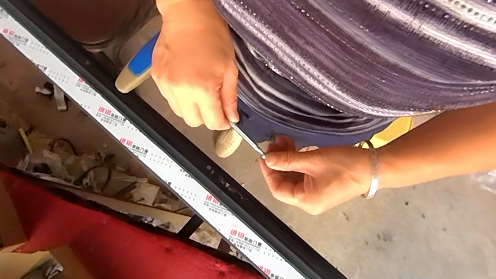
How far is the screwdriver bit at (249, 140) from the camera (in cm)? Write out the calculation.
Edges: (229, 121), (265, 157)
Actual span ~ 5.8 cm
Apparent span = sqrt((265 - 229)**2 + (157 - 121)**2) = 51 px
Focal length ~ 270 px
Distance from the camera = focal length * actual span / apparent span = 270 * 5.8 / 51 = 30.7 cm
